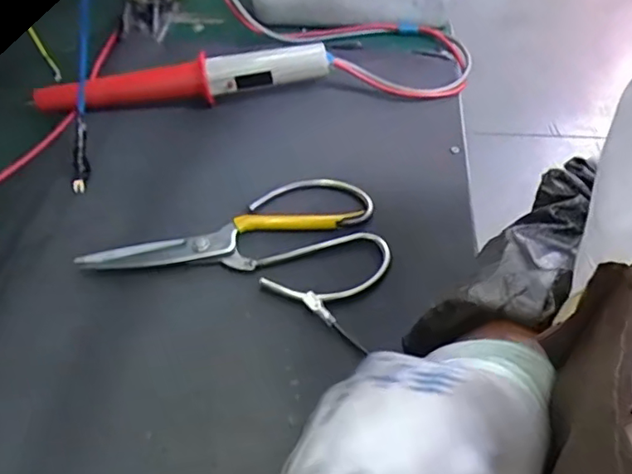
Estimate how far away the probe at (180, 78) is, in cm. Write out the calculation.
Edge pixels: (33, 94), (329, 66)
Physical size ~ 25.7 cm
Apparent size = sqrt((329 - 33)**2 + (94 - 66)**2) = 297 px
Focal length ~ 570 px
Distance from the camera = focal length * physical size / apparent size = 570 * 25.7 / 297 = 49.3 cm
